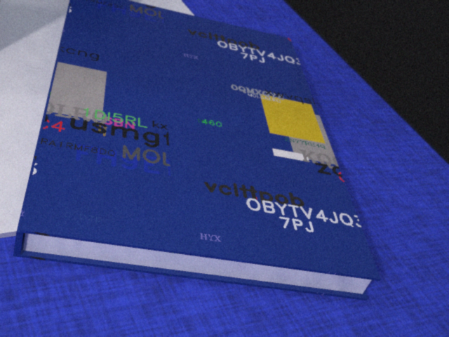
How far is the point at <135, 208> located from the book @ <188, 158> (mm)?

38

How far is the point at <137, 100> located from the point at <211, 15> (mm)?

139

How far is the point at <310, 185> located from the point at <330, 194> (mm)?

9

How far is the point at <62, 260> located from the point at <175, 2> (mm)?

217

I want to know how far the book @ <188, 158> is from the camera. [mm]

233

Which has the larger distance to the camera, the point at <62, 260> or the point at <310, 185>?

point at <310, 185>

